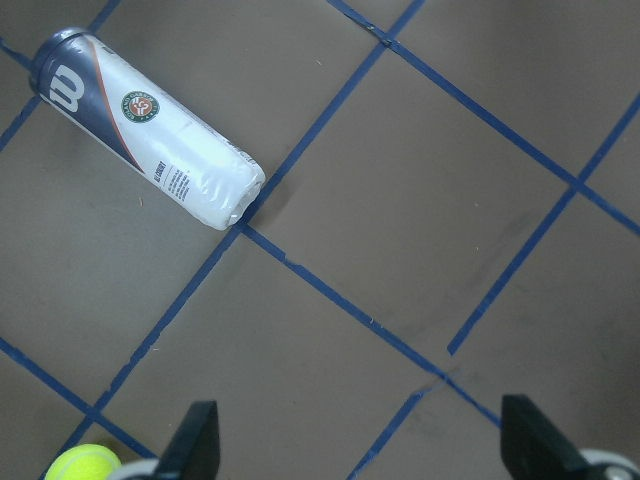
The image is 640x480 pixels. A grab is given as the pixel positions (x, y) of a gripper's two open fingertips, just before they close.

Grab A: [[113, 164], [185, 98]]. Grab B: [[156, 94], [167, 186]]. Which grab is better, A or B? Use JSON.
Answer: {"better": "A", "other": "too_narrow"}

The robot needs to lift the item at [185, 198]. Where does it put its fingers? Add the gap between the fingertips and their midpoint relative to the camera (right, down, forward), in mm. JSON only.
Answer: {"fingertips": [[120, 171], [181, 92]], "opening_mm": 90, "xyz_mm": [-153, -99, 417]}

